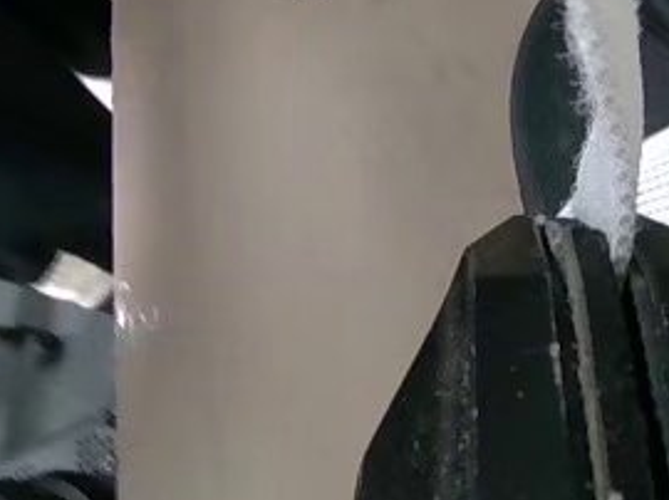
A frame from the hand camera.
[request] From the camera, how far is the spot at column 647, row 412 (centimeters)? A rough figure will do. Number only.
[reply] 6
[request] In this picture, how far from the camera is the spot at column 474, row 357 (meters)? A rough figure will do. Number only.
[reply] 0.07
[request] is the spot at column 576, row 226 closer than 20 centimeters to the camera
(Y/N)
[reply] Y
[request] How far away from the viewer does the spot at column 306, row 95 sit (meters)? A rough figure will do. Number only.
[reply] 0.21
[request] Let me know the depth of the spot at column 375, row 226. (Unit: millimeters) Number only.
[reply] 190
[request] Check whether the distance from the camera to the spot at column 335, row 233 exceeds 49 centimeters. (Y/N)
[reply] N
